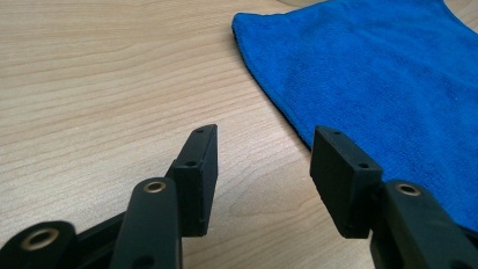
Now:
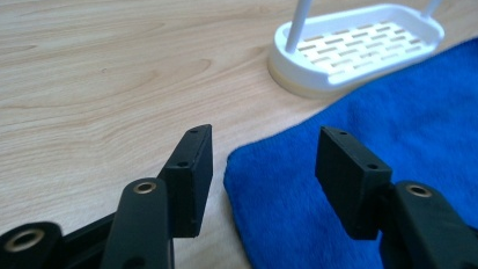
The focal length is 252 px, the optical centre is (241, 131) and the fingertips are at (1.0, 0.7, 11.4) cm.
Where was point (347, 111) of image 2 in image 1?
[318, 12]
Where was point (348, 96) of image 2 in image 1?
[320, 4]
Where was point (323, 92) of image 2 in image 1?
out of view
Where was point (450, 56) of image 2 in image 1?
out of view
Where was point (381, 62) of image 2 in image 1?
out of view
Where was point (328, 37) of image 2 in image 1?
out of view
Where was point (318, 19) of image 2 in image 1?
out of view
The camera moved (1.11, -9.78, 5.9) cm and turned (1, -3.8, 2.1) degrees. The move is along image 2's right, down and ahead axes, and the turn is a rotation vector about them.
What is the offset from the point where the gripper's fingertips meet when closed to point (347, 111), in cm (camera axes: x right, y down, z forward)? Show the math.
In image 1: (318, 12)
Lens distortion: small
Corrected for the turn = (318, 12) rotated by (-1, 3.8, -2.1) degrees = (332, 12)
Shift in y = 12 − 111 = -99 px
Pixels from centre = 12 − 131 = -119 px
Depth = (focal length × move down − pixels from centre × move ahead) ÷ shift = (252 × (-9.78) − (-119) × 5.9) ÷ (-99) = (-2464.56 − (-702.1)) ÷ (-99) = -1762.46 ÷ (-99) = 17.8 cm
Right of the camera = (x − centre x) × depth ÷ focal length = (347 − 241) × 17.8 ÷ 252 = 7.5 cm
Down from the camera = (y − centre y) × depth ÷ focal length = (111 − 131) × 17.8 ÷ 252 = -1.4 cm
From the fingertips = (right, down, depth) − fingertips = (7.5, -1.4, 17.8) − (1.0, 0.7, 11.4) = (6.5, -2.1, 6.4) cm
Between the fingers? no
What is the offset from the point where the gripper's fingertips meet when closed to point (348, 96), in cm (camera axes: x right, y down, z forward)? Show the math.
In image 1: (320, 4)
Lens distortion: small
Corrected for the turn = (320, 4) rotated by (-1, 3.8, -2.1) degrees = (333, 4)
Shift in y = 4 − 96 = -92 px
Pixels from centre = 4 − 131 = -127 px
Depth = (focal length × move down − pixels from centre × move ahead) ÷ shift = (252 × (-9.78) − (-127) × 5.9) ÷ (-92) = (-2464.56 − (-749.3)) ÷ (-92) = -1715.26 ÷ (-92) = 18.6 cm
Right of the camera = (x − centre x) × depth ÷ focal length = (348 − 241) × 18.6 ÷ 252 = 7.9 cm
Down from the camera = (y − centre y) × depth ÷ focal length = (96 − 131) × 18.6 ÷ 252 = -2.6 cm
From the fingertips = (right, down, depth) − fingertips = (7.9, -2.6, 18.6) − (1.0, 0.7, 11.4) = (6.9, -3.3, 7.2) cm
Between the fingers? no
